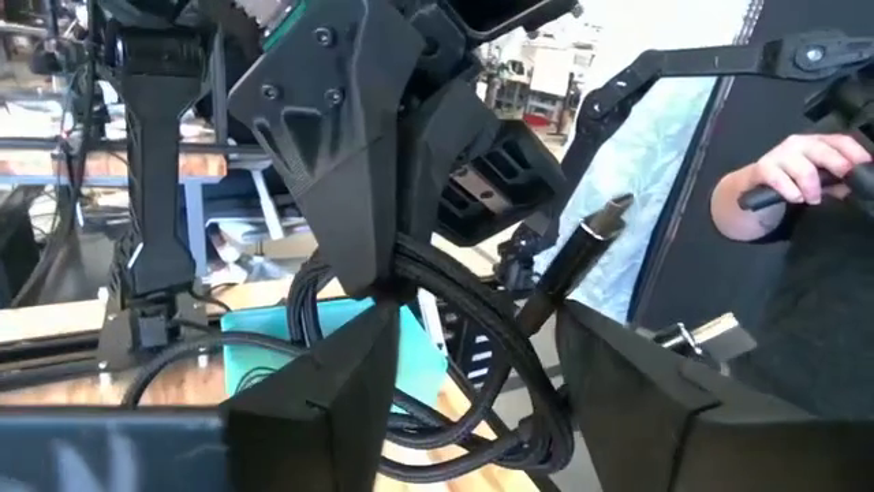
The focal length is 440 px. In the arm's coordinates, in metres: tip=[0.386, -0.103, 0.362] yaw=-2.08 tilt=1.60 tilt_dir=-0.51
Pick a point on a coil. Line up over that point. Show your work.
Coil: pixel (464, 293)
Where the gripper would land: (480, 327)
Gap right in the image ≈ -0.005 m
Gap up in the image ≈ 0.004 m
Image right, in the arm's axes = (cos(yaw), sin(yaw)) = (cos(-2.08), sin(-2.08)) = (-0.487, -0.873)
Image up, in the arm's axes = (-sin(yaw), cos(yaw)) = (0.873, -0.487)
Move = gap right × image right + gap up × image up = -0.005 × (-0.487, -0.873) + 0.004 × (0.873, -0.487) = (0.006, 0.002) m
Target = tip + move = (0.386, -0.103) + (0.006, 0.002) = (0.392, -0.101) m
Length of the move = √(0.006² + 0.002²) = 0.006 m
Lined up to begin with (within 0.02 m)? 0.006 < 0.02, so yes
